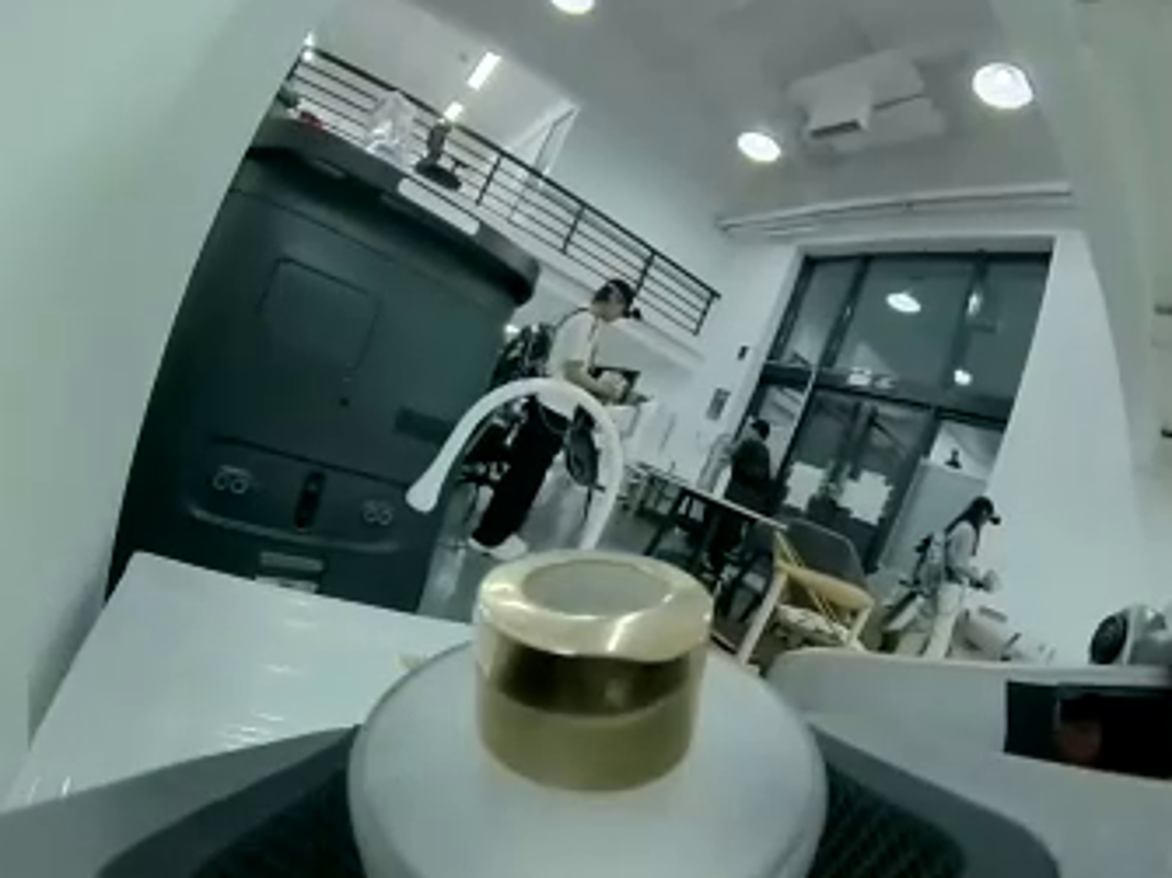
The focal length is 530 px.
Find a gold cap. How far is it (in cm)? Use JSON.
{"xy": [586, 641], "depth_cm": 7.0}
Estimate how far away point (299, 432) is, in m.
0.69
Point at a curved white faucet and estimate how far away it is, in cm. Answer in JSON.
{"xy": [432, 491], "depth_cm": 51.5}
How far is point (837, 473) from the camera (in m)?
5.61
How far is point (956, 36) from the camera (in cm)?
315.3
